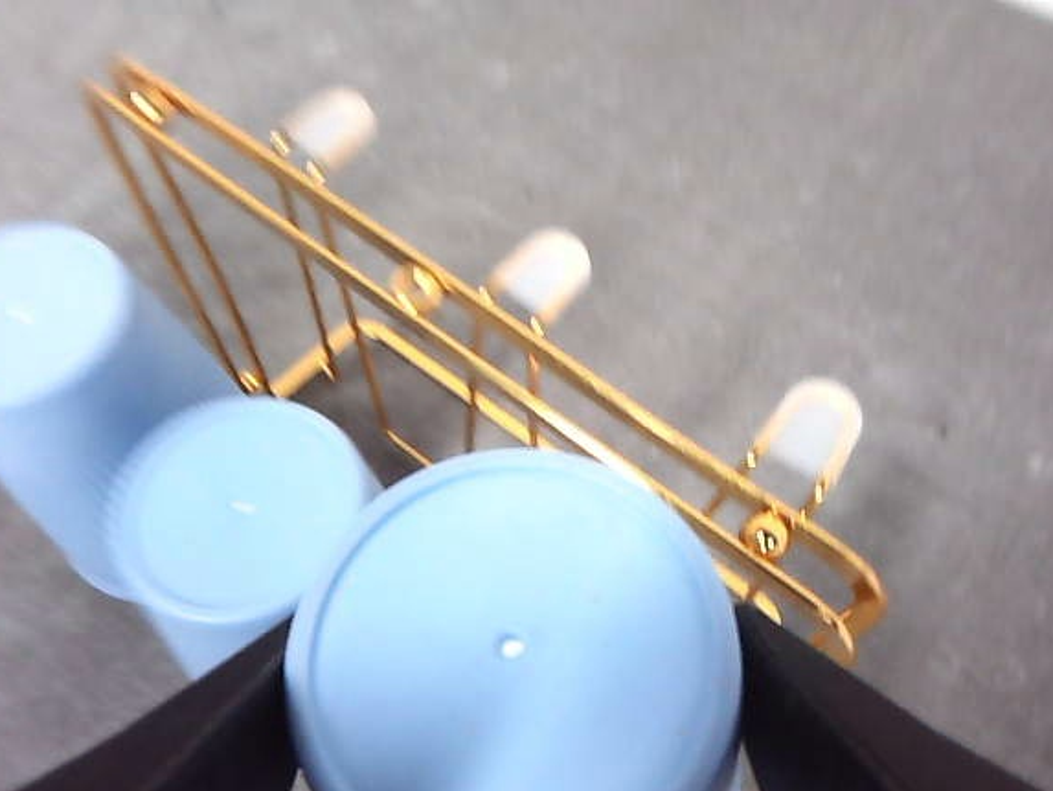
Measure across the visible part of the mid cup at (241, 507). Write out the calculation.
Physical span ≈ 5.7 cm
Edge pixels: (129, 589), (345, 433)
Apparent span = √((345 - 129)² + (589 - 433)²) = 266 px
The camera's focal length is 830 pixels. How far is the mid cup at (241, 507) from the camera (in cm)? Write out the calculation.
Depth = focal length · physical span / apparent span = 830 · 5.7 / 266 = 17.8 cm
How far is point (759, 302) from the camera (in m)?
0.39
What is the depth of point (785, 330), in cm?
38.1
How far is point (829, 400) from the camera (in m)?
0.20
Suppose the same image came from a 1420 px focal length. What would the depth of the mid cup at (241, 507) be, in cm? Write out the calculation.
Depth = focal length · physical span / apparent span = 1420 · 5.7 / 266 = 30.4 cm
